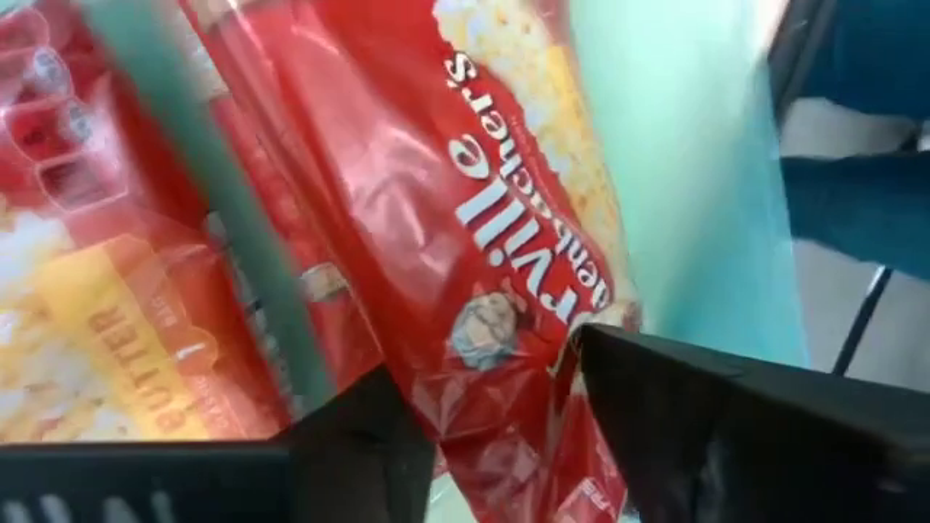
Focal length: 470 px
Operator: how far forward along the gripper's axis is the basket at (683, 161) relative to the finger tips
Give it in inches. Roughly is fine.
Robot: 4 in
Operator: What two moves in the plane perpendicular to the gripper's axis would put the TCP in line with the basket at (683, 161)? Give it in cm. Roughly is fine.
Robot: right 8 cm; up 3 cm
